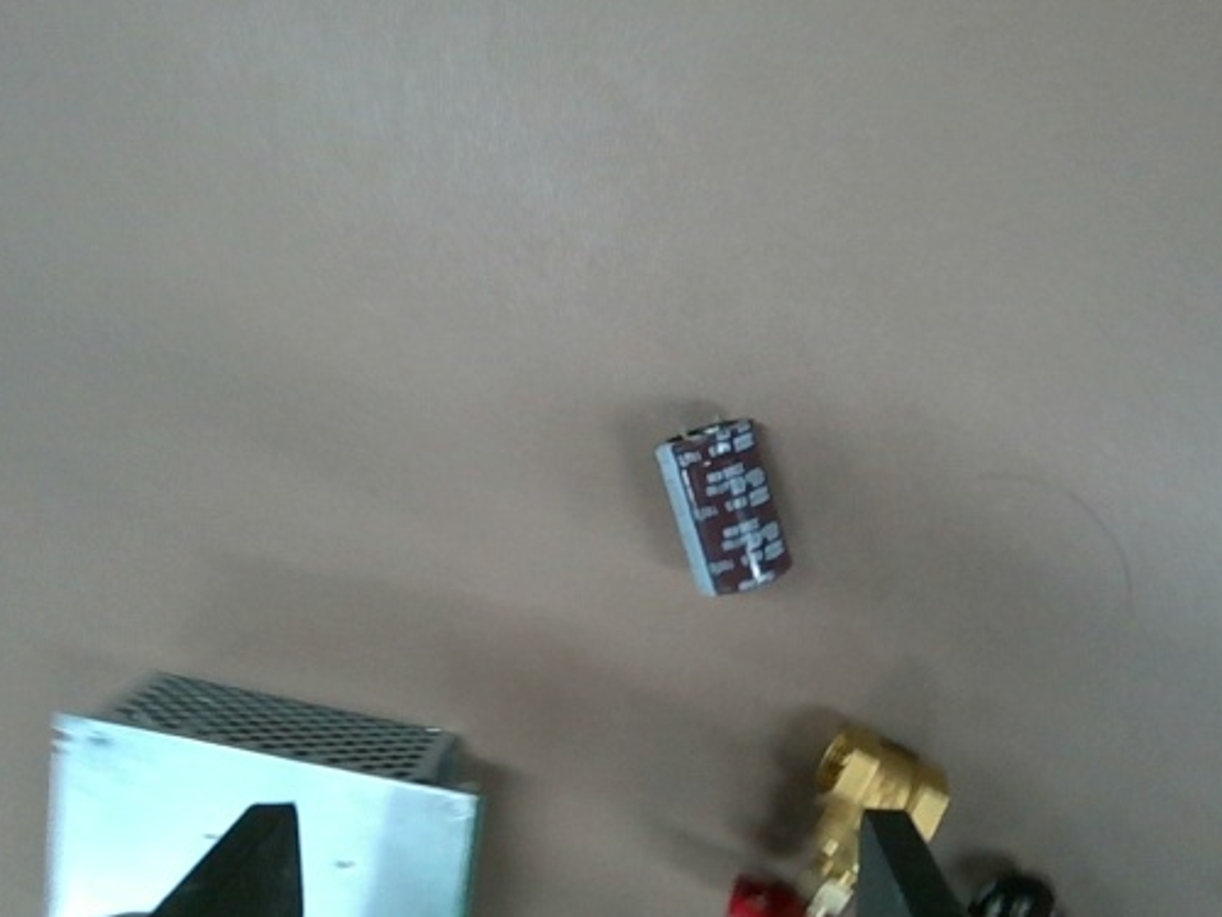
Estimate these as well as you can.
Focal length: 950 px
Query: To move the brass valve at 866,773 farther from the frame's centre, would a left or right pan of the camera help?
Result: Left.
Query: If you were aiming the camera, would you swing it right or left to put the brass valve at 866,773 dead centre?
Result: Right.
